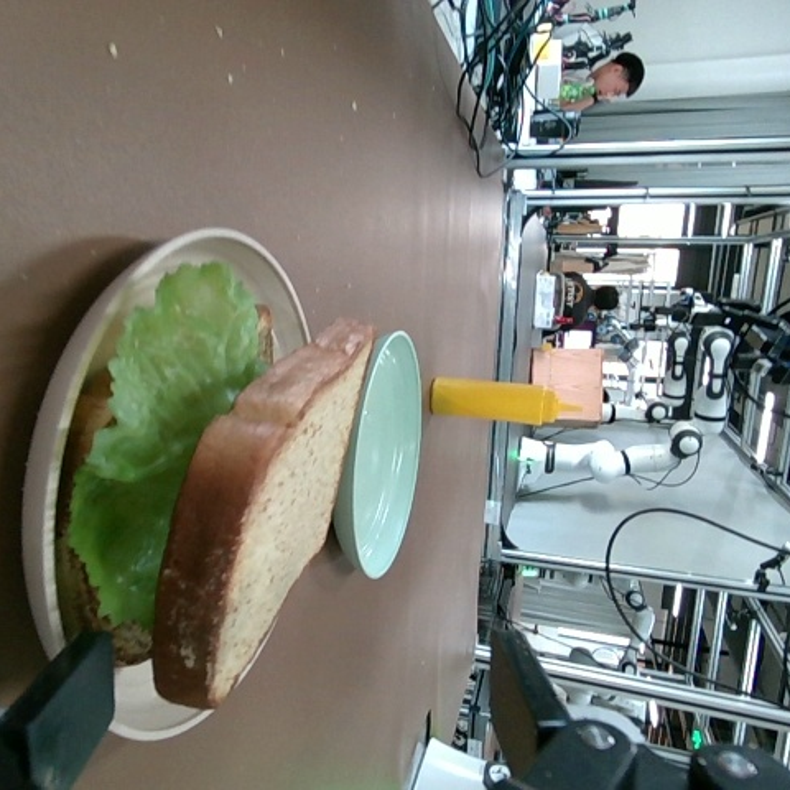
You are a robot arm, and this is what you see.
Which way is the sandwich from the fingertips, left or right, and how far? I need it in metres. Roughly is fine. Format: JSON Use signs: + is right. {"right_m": -0.03}
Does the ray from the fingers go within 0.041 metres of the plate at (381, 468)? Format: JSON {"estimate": false}
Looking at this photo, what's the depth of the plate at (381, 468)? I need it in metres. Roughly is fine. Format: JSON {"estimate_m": 0.58}
